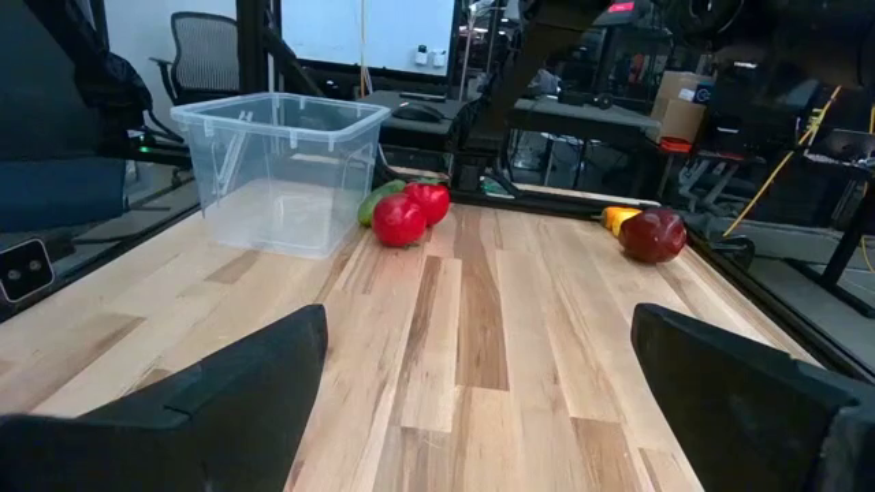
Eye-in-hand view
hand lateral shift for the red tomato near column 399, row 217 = 0.067 m left
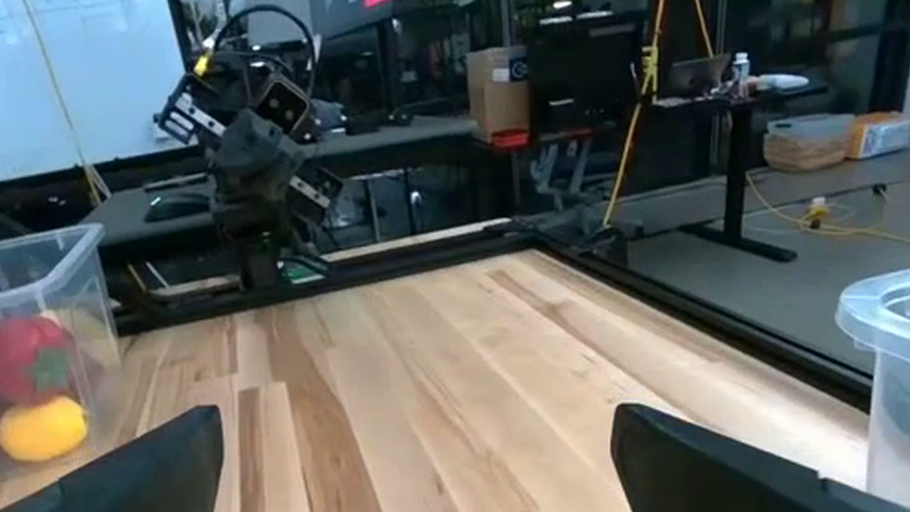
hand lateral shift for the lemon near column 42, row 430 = 0.270 m left
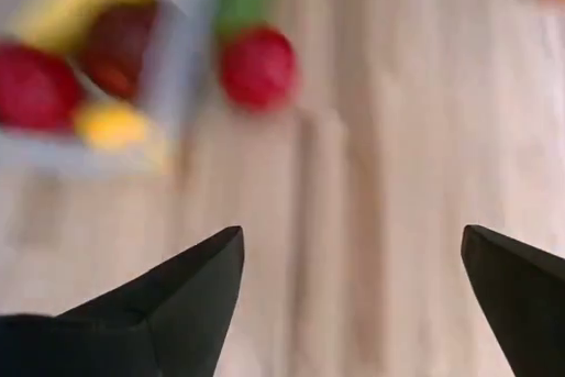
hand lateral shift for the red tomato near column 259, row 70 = 0.063 m left
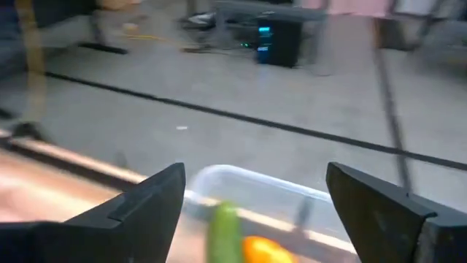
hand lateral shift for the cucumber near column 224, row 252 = 0.026 m left
